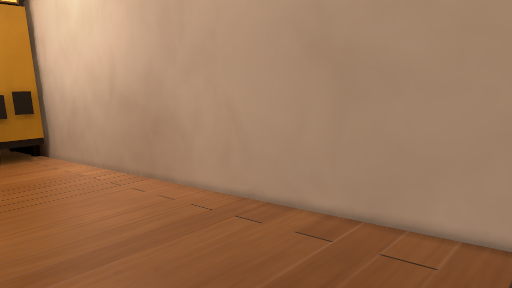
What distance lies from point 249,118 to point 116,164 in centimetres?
141.0

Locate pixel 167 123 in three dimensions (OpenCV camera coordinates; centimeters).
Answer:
(-48.7, -11.3, 190.5)

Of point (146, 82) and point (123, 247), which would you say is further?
point (146, 82)

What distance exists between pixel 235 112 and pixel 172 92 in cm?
49.6

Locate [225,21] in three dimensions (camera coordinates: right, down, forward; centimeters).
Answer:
(-13.0, -52.1, 147.2)

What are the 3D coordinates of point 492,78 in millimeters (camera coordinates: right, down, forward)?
(576, -159, 842)

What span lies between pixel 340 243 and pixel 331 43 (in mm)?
631

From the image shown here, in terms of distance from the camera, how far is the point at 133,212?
4.712 feet

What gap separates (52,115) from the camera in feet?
10.936

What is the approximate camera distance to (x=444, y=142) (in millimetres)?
937

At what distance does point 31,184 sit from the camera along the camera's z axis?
220.8 centimetres

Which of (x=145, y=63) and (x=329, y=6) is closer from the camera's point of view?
(x=329, y=6)

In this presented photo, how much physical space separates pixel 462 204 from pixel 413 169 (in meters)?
0.152

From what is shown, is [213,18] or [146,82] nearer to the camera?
[213,18]

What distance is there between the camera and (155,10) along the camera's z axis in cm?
183.6

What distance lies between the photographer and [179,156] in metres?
1.865

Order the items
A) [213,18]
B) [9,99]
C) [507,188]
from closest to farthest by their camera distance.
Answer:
[507,188], [213,18], [9,99]

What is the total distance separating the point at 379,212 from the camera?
3.601 ft

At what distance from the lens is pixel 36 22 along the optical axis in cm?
328.8

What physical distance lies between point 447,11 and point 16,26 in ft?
12.223

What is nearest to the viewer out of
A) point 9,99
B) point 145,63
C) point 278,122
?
point 278,122

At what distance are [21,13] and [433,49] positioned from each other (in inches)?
147.08

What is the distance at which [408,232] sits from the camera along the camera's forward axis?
1030 millimetres
